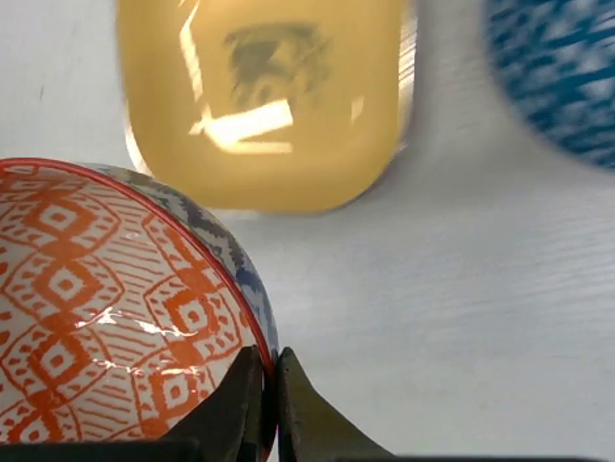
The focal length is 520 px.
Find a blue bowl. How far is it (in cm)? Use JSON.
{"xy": [584, 33], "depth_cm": 21.3}
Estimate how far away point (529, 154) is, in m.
0.242
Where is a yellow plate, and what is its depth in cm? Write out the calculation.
Pixel: (269, 66)
Edges: (126, 84), (411, 84)
Size in the image = 411 − 126 = 285 px
Physical size ≈ 13.6 cm
Distance from the camera = focal length × physical size / size in the image = 520 × 13.6 / 285 = 24.8 cm
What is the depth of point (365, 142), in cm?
24.8
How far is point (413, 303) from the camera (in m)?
0.283
